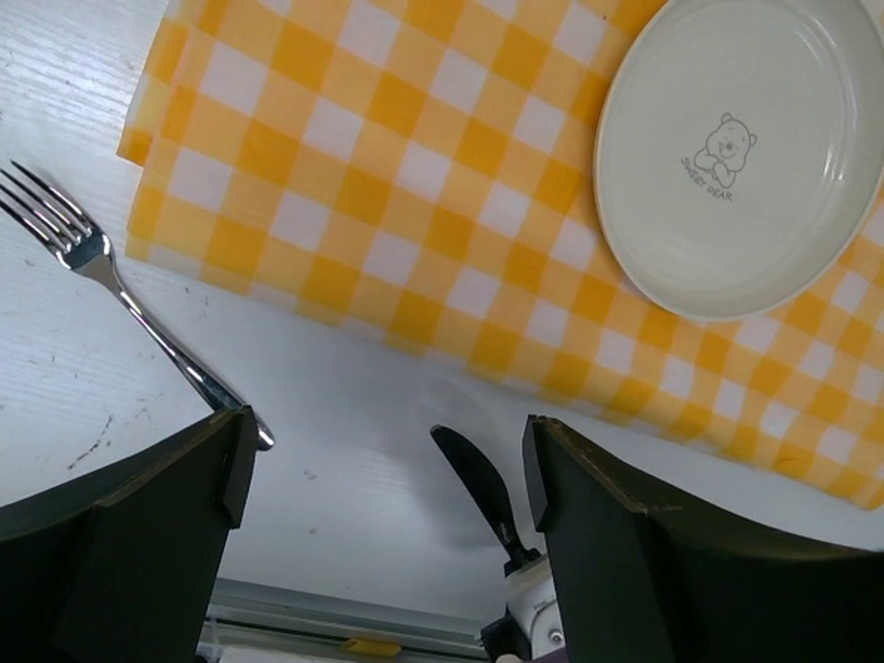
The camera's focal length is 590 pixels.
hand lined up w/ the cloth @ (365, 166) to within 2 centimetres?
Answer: No.
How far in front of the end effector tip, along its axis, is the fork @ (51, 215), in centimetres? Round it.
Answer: 15 centimetres.
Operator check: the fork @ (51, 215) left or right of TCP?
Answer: Left.
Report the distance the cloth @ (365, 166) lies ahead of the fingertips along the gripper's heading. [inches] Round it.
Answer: 7 inches.
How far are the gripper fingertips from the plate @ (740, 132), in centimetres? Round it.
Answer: 33 centimetres.
